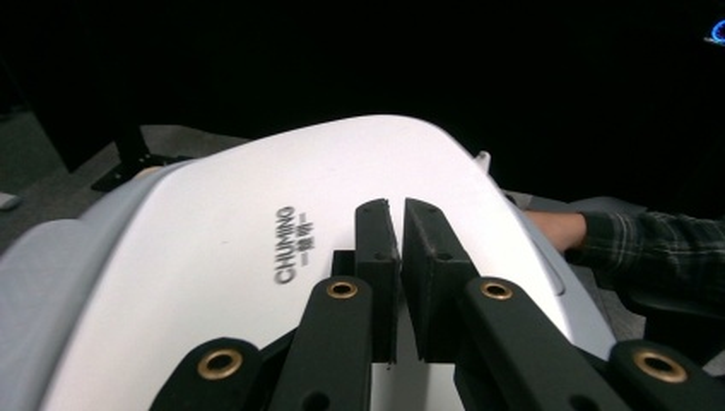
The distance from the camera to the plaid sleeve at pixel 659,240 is 0.410 metres.
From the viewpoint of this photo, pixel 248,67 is 1.429 metres away.
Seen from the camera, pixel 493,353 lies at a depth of 0.059 metres.
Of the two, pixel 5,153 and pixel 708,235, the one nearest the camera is pixel 708,235.
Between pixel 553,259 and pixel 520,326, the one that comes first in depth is pixel 520,326.
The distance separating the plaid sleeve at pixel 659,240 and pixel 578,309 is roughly 0.367 metres.
